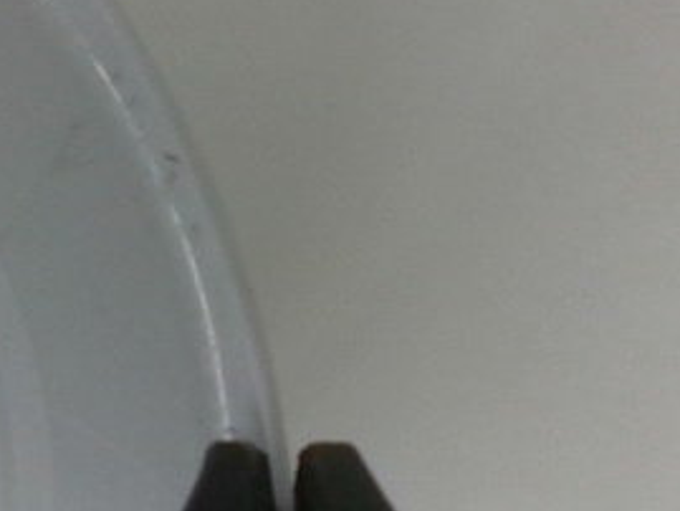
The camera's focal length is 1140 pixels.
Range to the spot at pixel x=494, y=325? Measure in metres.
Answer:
I'd estimate 0.201 m.
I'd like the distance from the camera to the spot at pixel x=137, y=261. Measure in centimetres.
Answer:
12.8 cm.
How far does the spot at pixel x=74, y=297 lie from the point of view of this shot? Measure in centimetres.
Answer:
12.8 cm from the camera.
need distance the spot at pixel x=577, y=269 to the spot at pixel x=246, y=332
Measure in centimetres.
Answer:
5.8 cm
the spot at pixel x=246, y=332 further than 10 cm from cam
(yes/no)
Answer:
yes
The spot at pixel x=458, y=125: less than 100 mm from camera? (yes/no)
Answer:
no
